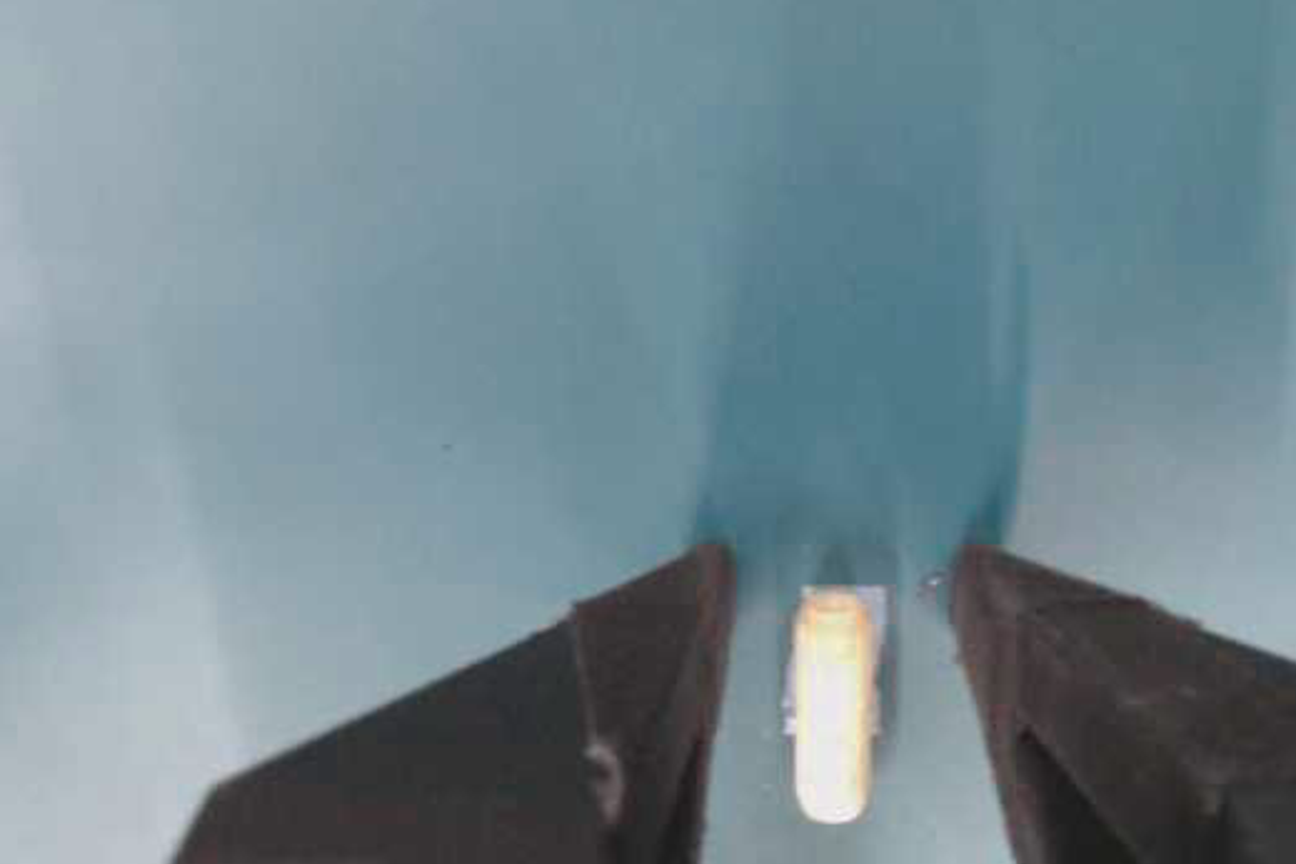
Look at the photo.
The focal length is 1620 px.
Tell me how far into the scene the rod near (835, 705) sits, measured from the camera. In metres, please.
About 0.158 m
